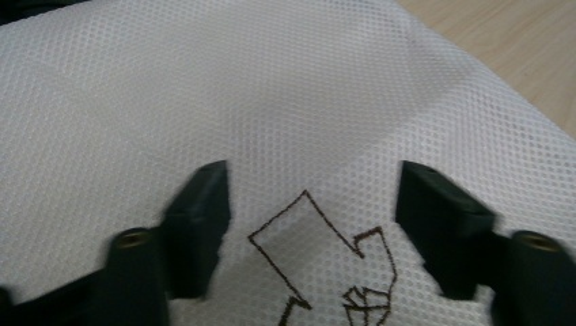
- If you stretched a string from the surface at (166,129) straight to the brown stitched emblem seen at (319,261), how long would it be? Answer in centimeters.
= 10.6
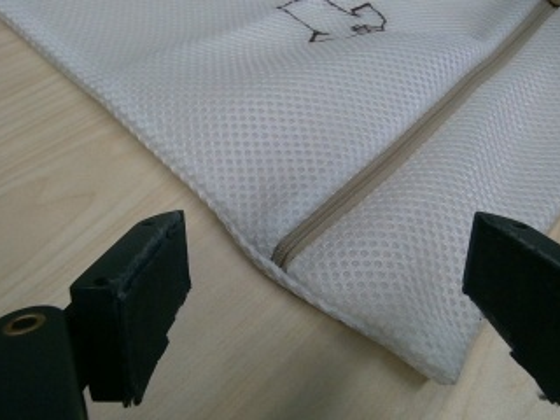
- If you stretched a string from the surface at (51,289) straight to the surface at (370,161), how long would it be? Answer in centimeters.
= 14.1
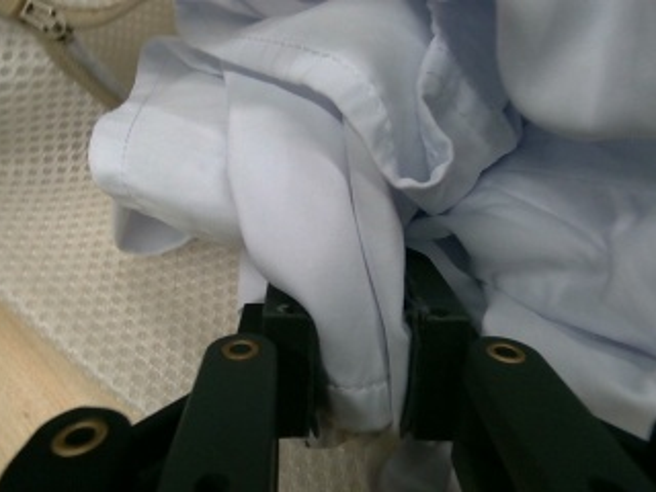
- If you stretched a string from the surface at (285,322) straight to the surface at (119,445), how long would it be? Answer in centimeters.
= 3.0
